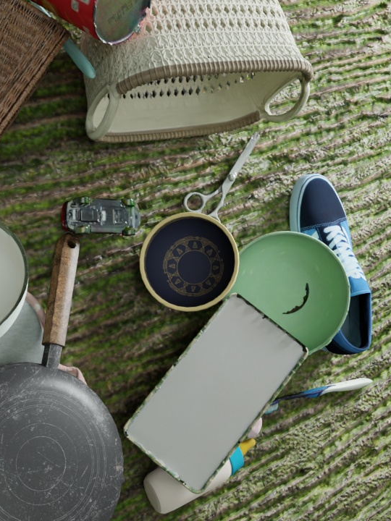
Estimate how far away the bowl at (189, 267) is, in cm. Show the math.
Endpoints: (139, 261), (239, 261)
Physical size ≈ 11.6 cm
Apparent size = 239 - 139 = 100 px
Focal length ≈ 660 px
Distance = focal length × physical size / apparent size = 660 × 11.6 / 100 = 76.6 cm
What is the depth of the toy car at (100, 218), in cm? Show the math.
Endpoints: (61, 214), (140, 217)
Physical size ≈ 8.9 cm
Apparent size = √((140 - 61)² + (217 - 214)²) = 79 px
Distance = focal length × physical size / apparent size = 660 × 8.9 / 79 = 74.4 cm
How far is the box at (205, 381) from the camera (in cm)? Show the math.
Endpoints: (272, 321), (158, 466)
Physical size ≈ 20.7 cm
Apparent size = √((272 - 158)² + (466 - 321)²) = 184 px
Distance = focal length × physical size / apparent size = 660 × 20.7 / 184 = 74.2 cm
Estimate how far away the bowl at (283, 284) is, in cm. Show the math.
Endpoints: (245, 246), (343, 322)
Physical size ≈ 15.3 cm
Apparent size = √((343 - 245)² + (322 - 246)²) = 124 px
Distance = focal length × physical size / apparent size = 660 × 15.3 / 124 = 81.4 cm
